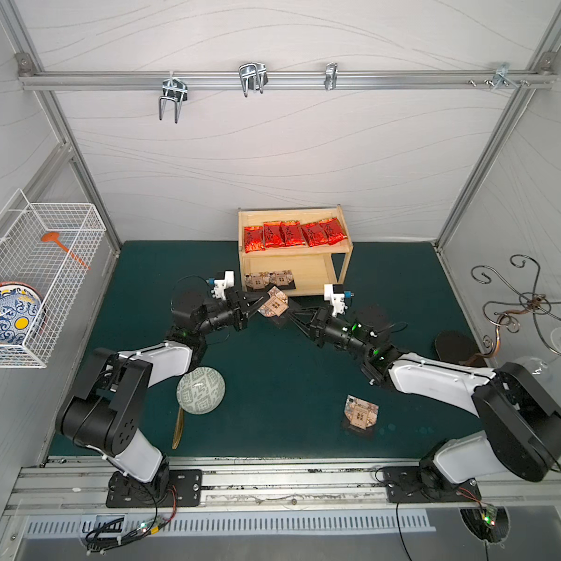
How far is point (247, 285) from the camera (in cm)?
109.0
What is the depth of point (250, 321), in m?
0.80
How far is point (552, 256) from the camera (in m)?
0.79
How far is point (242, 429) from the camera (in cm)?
83.8
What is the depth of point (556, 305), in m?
0.69
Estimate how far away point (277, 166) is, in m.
1.04
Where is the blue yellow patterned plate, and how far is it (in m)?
(9, 312), 0.635 m
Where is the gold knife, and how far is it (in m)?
(176, 438), 0.818 m
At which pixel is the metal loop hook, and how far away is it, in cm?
(256, 72), 77.6 cm
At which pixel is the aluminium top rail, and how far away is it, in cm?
(27, 79), 78.1 cm
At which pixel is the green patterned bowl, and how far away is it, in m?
(200, 390), 0.887 m
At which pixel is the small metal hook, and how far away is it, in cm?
(330, 82), 79.3 cm
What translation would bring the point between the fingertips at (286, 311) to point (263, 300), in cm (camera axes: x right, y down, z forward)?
-5.3, -2.5, 1.6
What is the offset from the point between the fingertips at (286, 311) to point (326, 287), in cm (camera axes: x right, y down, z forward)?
9.3, -5.6, 1.0
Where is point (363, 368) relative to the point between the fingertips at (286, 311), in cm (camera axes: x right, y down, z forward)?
14.9, 10.3, -10.6
